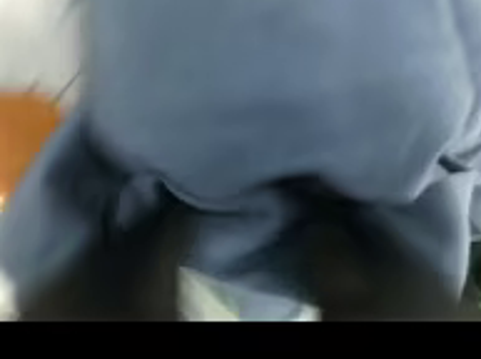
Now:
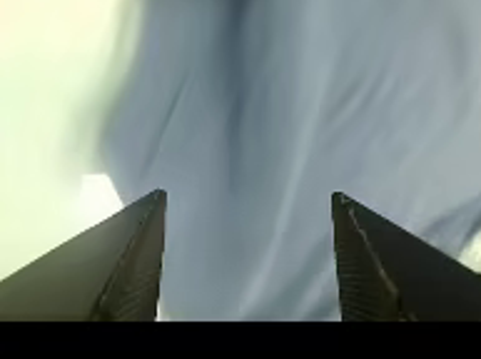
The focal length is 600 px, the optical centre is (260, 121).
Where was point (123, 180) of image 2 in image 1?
out of view
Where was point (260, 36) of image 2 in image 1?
out of view
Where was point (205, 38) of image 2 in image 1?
out of view
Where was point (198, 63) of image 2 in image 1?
out of view
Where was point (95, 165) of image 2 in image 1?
out of view
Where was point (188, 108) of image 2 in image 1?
out of view
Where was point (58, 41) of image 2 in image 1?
out of view
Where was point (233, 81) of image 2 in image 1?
out of view
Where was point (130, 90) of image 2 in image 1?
out of view
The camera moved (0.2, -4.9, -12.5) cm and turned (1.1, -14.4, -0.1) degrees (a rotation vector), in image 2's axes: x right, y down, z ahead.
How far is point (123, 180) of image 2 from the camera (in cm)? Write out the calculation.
Same point in image 1: out of view, so can't triangulate
Depth ~ 25.4 cm
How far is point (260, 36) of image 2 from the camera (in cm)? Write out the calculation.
Same point in image 1: out of view, so can't triangulate
Depth ~ 26.6 cm
